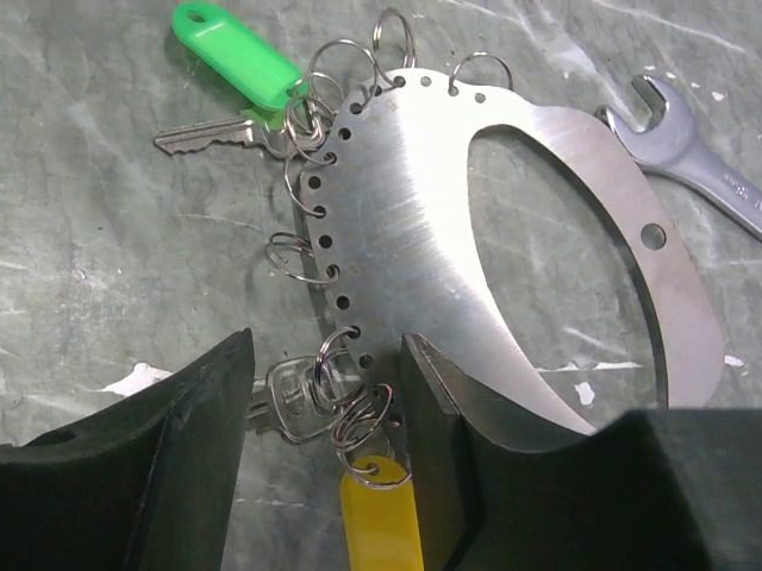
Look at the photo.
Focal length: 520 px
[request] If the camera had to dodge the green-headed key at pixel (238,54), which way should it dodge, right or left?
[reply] right
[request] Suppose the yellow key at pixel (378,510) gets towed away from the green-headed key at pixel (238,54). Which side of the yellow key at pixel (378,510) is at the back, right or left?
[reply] left
